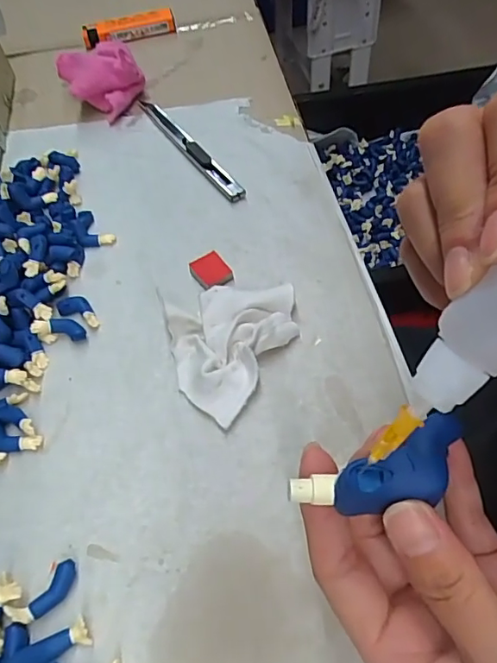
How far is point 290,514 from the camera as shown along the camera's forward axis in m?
0.229

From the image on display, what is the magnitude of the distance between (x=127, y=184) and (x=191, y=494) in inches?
8.64

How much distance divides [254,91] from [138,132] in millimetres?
108

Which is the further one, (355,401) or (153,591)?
(355,401)

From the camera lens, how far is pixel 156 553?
0.729ft

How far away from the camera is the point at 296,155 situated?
0.353 m

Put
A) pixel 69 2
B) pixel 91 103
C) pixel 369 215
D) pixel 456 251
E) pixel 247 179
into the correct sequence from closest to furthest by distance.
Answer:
pixel 456 251, pixel 247 179, pixel 91 103, pixel 369 215, pixel 69 2

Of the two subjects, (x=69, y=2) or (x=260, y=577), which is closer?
(x=260, y=577)

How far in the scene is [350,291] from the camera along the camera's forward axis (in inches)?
11.31

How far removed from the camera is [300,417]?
252 millimetres

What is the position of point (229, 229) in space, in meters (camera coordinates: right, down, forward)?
(-0.012, -0.064, 0.323)

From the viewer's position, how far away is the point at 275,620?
0.207m

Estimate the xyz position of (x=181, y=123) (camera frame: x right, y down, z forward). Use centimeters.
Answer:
(-4.9, -15.3, 38.2)

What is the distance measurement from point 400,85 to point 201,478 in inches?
23.79

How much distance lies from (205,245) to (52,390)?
0.122 m

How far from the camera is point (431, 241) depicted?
149 mm

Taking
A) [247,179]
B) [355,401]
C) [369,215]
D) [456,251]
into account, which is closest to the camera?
[456,251]

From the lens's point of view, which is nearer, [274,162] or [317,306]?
[317,306]

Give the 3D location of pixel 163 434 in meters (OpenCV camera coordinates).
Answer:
(-0.041, 0.050, 0.252)

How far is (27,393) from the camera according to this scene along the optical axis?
0.875 ft

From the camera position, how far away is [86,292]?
11.92 inches

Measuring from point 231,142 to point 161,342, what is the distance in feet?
0.558

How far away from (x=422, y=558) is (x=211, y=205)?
0.248 meters
